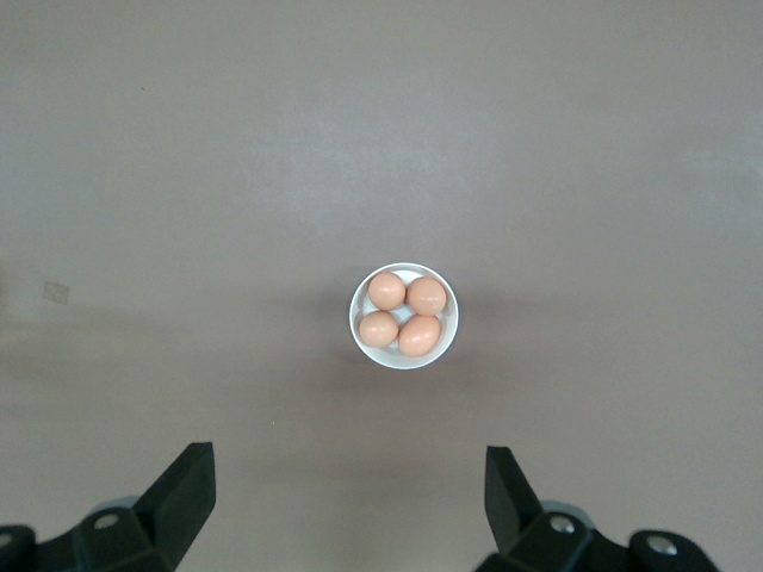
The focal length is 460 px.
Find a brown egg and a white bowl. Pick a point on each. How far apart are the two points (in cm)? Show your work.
Brown egg: at (420, 334), depth: about 50.0 cm
White bowl: at (388, 356), depth: about 51.6 cm
Gap in the image plane: about 4.4 cm
Depth gap = 51.6 - 50.0 = 1.6 cm
Total distance = sqrt(gap in the image plane^2 + depth gap^2) = sqrt(4.4^2 + 1.6^2) = 4.7 cm
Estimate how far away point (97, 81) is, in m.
0.511
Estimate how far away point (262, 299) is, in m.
0.548
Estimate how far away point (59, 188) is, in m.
0.529
